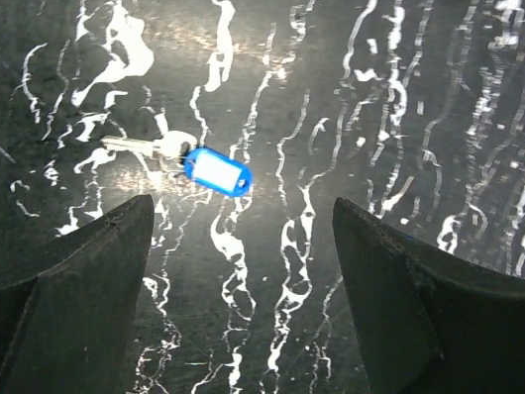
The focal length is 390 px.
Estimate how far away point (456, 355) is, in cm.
6.4
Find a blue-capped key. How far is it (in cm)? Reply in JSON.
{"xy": [209, 168], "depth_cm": 24.0}
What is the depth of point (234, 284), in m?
0.275
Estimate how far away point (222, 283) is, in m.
0.271
